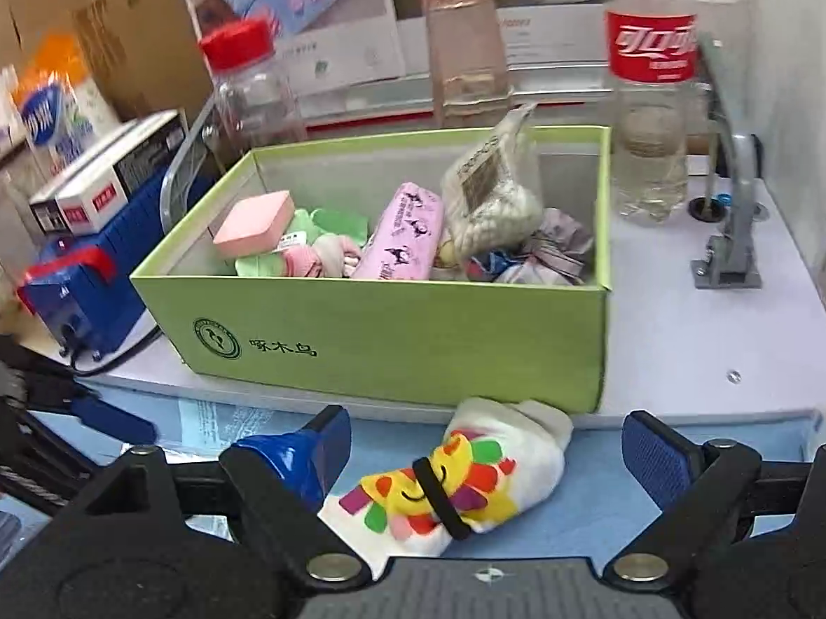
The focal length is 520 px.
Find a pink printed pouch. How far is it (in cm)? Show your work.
Position in the image: (402, 239)
Endpoints: (376, 226), (434, 261)
Size in pixels = sqrt((434 - 376)^2 + (261 - 226)^2) = 68 px
Actual size ≈ 3.8 cm
Depth = focal length * actual size / size in pixels = 520 * 3.8 / 68 = 29.1 cm
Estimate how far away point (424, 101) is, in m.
0.404
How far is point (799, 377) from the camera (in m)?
0.258
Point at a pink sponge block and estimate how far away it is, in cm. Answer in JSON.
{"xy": [253, 225], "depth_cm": 32.4}
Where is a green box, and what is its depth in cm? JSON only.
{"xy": [383, 330], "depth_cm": 24.4}
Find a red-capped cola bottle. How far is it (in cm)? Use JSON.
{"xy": [649, 60], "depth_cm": 29.2}
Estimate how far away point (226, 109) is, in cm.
35.9
